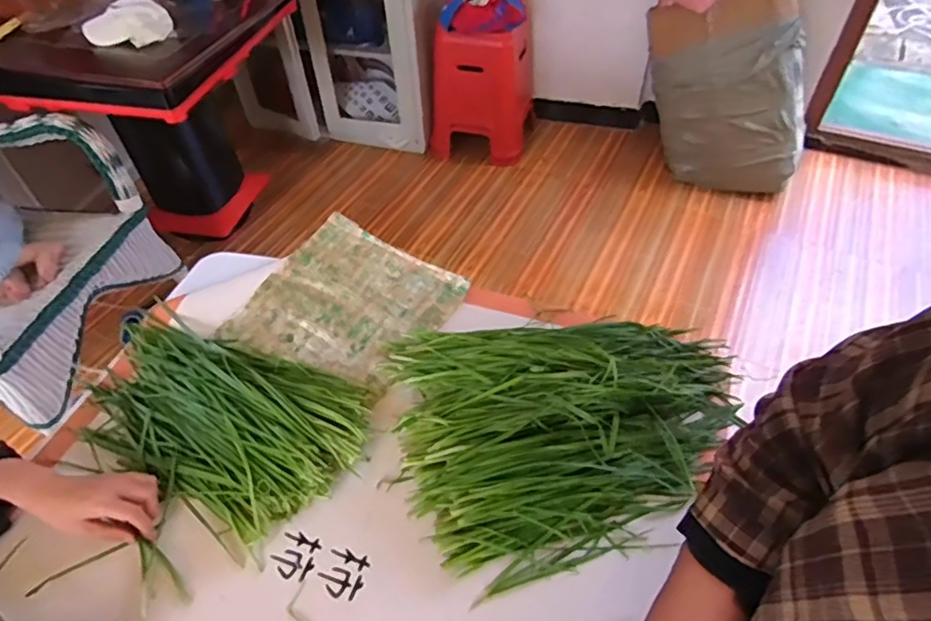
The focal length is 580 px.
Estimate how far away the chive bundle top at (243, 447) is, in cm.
72.0
